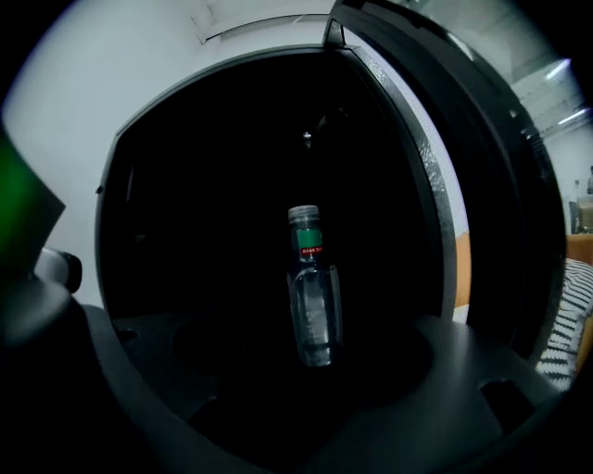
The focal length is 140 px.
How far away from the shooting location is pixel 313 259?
15.5 cm

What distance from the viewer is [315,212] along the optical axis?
0.161m

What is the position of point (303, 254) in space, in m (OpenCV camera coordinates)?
(0.008, 0.025, 0.157)

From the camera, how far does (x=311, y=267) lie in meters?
0.155

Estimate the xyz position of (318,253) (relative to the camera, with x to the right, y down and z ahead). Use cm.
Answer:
(2.5, 2.4, 15.6)

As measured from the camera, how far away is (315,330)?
0.135m

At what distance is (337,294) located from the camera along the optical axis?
0.145 meters

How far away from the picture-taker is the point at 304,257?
157mm

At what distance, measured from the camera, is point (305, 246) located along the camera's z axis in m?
0.157

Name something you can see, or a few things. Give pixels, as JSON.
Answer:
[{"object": "clear bottle", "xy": [313, 287]}]

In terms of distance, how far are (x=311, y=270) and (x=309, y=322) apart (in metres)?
0.059

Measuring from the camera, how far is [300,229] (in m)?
0.163
